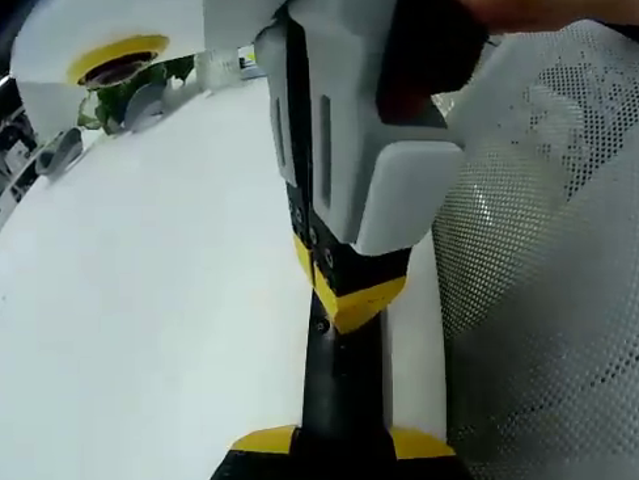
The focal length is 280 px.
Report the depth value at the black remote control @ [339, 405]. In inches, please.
That's 4.2 in.
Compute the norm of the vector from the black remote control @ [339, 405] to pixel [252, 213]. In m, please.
0.157 m
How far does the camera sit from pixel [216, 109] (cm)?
It's about 41.7 cm away.
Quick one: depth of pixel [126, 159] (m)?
I'd estimate 0.356 m.
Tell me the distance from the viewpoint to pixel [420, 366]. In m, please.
Somewhere near 0.125 m.
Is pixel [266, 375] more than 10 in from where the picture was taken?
nope
